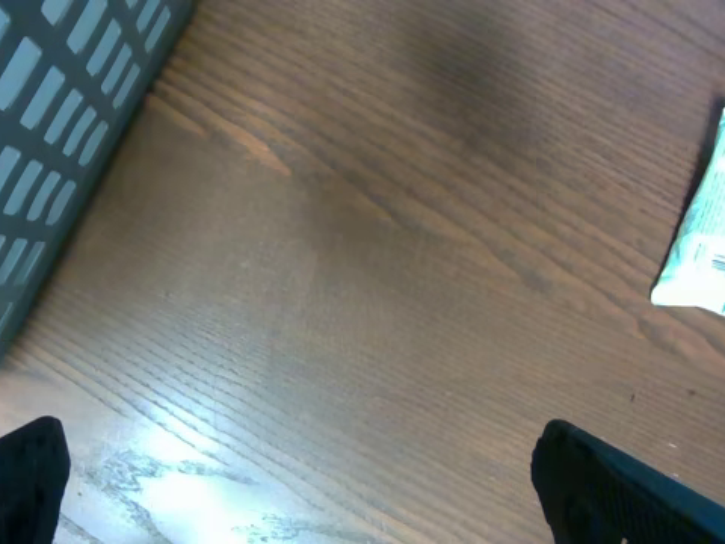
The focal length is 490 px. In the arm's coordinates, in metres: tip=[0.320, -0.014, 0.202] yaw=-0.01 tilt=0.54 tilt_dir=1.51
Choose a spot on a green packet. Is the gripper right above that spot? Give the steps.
Green packet: at (719, 277)
Going straight down, the gripper lands at: (283, 356)
Offset right in the picture ≈ 0.281 m
Offset up in the picture ≈ 0.054 m
Picture right, in the arm's axes = (cos(yaw), sin(yaw)) = (cos(-0.01), sin(-0.01)) = (1.000, -0.010)
Picture up, in the arm's axes = (-sin(yaw), cos(yaw)) = (0.010, 1.000)
Move = offset right × picture right + offset up × picture up = 0.281 × (1.000, -0.010) + 0.054 × (0.010, 1.000) = (0.282, 0.051) m
Target = tip + move = (0.320, -0.014) + (0.282, 0.051) = (0.602, 0.037) m
Length of the move = √(0.282² + 0.051²) = 0.287 m
Lined up (within 0.02 m)? 0.287 ≥ 0.02, so no
